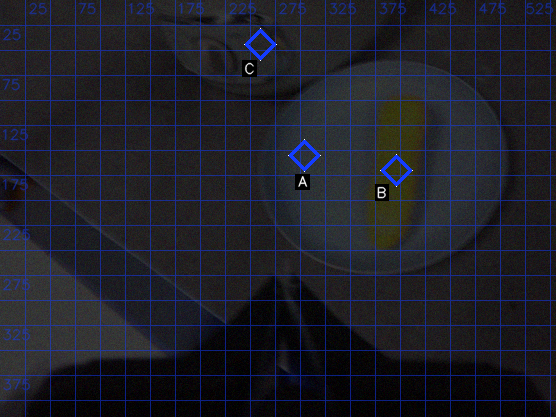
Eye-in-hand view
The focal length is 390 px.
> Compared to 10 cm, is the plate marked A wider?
Yes.
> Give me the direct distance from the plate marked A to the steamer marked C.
Approximately 10.4 cm.
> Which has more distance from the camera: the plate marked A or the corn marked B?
My answer is the plate.
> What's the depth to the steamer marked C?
That's 31.5 cm.
